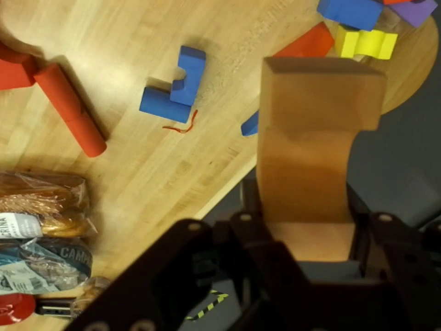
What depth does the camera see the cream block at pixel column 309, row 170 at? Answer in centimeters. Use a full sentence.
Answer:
In camera coordinates, the cream block at pixel column 309, row 170 has a depth of 13.6 centimeters.
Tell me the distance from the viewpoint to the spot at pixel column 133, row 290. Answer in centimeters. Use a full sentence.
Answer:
The estimated depth of the spot at pixel column 133, row 290 from the camera is 8.9 centimeters.
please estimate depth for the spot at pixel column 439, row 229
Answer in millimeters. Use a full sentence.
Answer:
The estimated depth of the spot at pixel column 439, row 229 from the camera is 114 millimeters.
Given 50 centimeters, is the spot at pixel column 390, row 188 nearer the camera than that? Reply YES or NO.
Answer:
NO
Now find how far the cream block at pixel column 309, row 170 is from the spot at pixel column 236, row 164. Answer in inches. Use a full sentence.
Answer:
Measured in 3D, the distance from the spot at pixel column 236, row 164 to the cream block at pixel column 309, row 170 is 20.0 inches.
